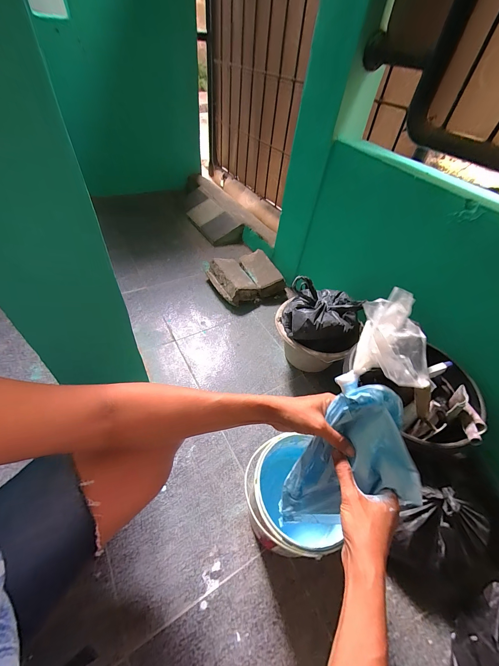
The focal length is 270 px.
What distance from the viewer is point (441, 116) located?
0.572 meters

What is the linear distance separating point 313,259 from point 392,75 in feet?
1.741

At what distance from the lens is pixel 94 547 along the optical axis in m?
0.349

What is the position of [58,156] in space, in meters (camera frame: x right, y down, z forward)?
(-0.246, -0.226, 0.349)

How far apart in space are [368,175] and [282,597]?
3.202 feet

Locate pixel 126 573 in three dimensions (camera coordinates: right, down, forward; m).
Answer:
(-0.231, 0.451, 0.509)

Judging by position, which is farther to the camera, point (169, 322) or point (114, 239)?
point (114, 239)

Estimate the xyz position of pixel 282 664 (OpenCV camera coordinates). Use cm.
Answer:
(5.5, 55.3, 45.3)

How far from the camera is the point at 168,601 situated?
48.9 cm

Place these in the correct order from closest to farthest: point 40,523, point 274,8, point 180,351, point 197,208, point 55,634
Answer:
1. point 40,523
2. point 55,634
3. point 180,351
4. point 274,8
5. point 197,208

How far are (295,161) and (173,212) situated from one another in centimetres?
92.2

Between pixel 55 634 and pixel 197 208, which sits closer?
pixel 55 634

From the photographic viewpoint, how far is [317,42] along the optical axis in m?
0.667

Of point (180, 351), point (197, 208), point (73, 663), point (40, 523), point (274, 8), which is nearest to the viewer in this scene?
point (40, 523)

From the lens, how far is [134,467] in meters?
0.342

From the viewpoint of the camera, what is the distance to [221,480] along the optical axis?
63.2cm

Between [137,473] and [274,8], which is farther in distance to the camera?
[274,8]

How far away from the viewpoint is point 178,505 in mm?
590

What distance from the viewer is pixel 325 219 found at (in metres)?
0.922

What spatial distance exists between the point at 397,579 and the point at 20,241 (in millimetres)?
908

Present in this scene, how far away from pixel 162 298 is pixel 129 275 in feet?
0.592

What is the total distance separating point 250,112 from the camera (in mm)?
1310

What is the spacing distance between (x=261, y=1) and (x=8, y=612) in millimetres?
1783
